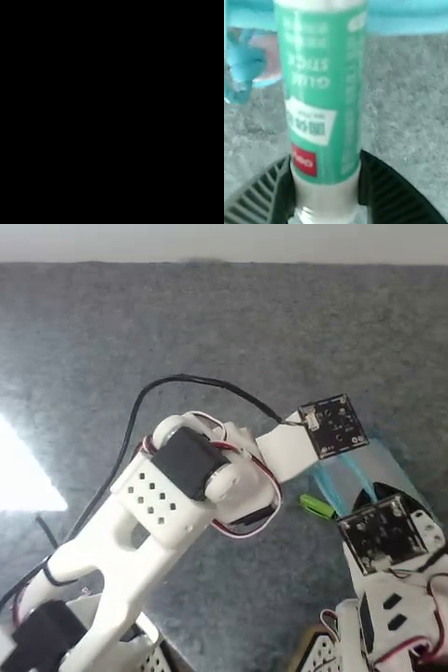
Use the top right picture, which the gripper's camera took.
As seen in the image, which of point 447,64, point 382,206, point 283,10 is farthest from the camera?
point 447,64

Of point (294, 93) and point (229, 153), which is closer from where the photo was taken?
point (294, 93)

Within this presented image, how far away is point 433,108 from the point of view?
0.799ft

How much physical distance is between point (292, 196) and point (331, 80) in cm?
5.0

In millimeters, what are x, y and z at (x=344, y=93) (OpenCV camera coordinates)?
(2, -5, 90)

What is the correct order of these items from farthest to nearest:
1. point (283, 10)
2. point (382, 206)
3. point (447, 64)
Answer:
1. point (447, 64)
2. point (382, 206)
3. point (283, 10)

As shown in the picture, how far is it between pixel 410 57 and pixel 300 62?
0.17 metres

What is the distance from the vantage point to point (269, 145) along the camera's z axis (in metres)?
0.26

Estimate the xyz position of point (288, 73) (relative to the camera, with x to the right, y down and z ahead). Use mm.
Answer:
(-12, -9, 88)

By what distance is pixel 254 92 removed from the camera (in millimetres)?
260

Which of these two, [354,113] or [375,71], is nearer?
[354,113]

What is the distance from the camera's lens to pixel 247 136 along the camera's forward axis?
264mm

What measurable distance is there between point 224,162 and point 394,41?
5.96 inches

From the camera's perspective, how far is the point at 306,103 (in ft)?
0.30

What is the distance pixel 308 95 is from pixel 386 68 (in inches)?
6.43

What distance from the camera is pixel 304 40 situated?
0.08 m

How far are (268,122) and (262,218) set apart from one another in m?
0.17

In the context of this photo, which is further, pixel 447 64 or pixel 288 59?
pixel 447 64

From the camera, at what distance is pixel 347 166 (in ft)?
0.35

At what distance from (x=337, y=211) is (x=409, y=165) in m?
0.14

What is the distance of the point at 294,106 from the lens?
94 millimetres

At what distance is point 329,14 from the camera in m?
0.07

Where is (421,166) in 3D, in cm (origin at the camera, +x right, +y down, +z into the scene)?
(5.9, 3.8, 24.9)
